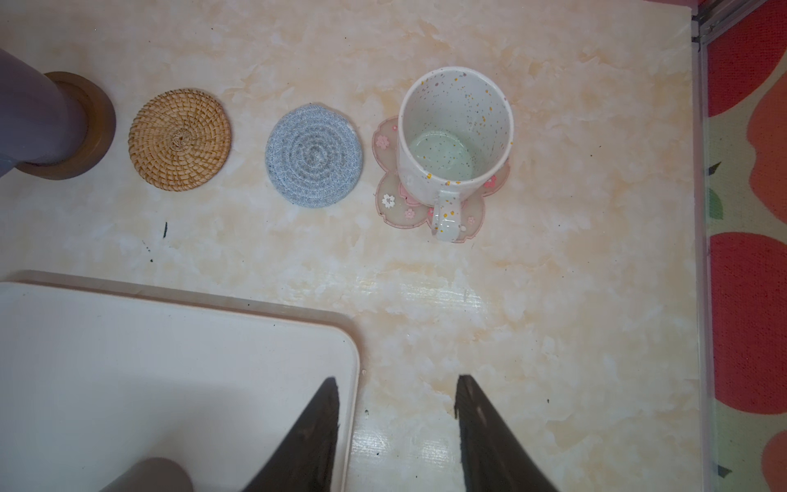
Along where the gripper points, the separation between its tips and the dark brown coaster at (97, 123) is 253 mm.
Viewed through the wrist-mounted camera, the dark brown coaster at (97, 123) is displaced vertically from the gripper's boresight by 55 mm up.
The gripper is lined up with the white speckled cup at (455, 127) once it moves 64 mm right and 52 mm up.
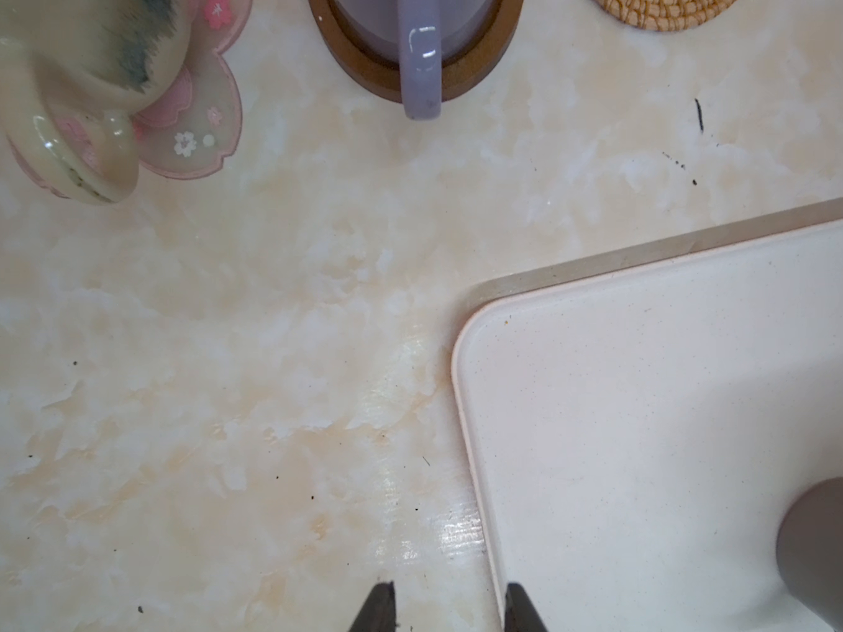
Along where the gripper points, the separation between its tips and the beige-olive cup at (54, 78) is 119 mm.
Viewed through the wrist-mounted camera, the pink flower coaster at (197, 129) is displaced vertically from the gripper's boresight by 93 mm up.
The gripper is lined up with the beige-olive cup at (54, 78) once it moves 141 mm left and 107 mm up.
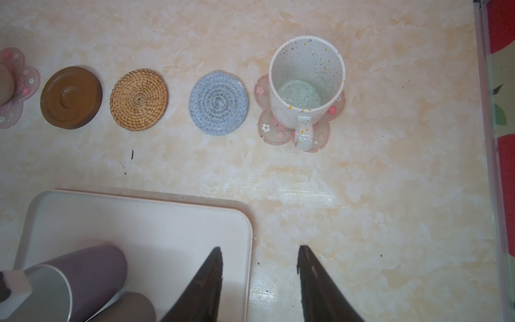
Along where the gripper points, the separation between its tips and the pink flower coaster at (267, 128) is 229 mm.
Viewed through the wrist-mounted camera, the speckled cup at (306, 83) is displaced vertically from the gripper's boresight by 51 mm up.
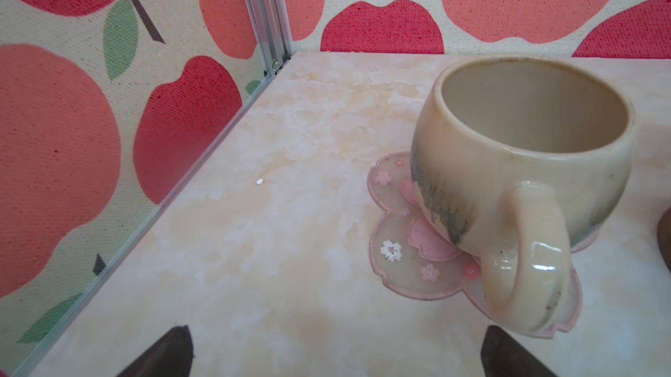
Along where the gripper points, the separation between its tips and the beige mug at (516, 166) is 47 mm.
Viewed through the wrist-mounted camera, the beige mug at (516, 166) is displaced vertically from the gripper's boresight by 34 mm up.
